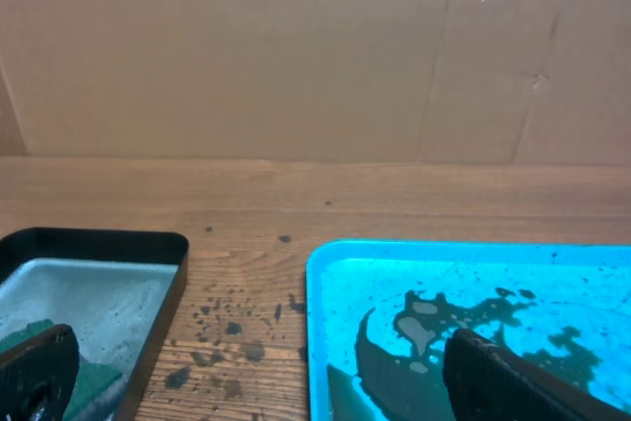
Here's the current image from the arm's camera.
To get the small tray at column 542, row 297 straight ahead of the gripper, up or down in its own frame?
down
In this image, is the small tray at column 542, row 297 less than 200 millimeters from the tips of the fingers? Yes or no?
no
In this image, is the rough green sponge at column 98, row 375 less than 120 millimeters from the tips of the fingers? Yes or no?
no
